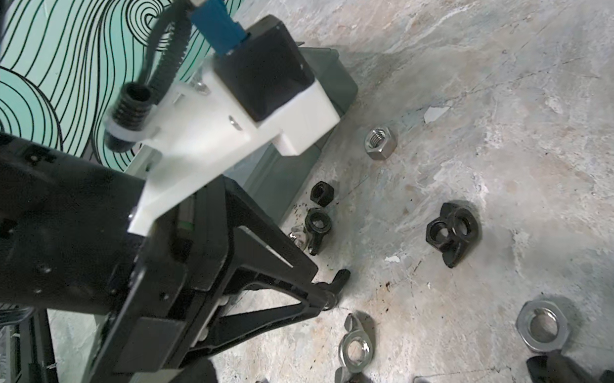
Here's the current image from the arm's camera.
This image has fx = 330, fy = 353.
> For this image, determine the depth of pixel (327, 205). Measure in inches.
11.1 inches
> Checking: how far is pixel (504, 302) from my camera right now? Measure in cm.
15.9 centimetres
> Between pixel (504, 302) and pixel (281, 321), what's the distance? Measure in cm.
12.1 centimetres
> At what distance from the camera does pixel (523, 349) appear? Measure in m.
0.145 metres
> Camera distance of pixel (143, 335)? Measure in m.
0.134 metres
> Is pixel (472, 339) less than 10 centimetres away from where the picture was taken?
no
